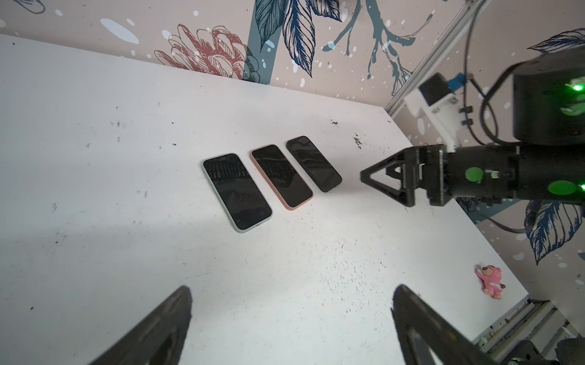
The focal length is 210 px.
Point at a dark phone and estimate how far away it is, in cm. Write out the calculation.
Pixel: (283, 178)
Opposite edges: (262, 147), (302, 204)
Size in the image = √((302 - 262)² + (204 - 147)²) = 70 px
Physical size ≈ 14.7 cm
Distance from the camera = focal length × physical size / size in the image = 210 × 14.7 / 70 = 44.1 cm
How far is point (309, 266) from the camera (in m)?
0.346
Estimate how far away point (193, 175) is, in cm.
36.7
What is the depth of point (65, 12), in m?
0.405
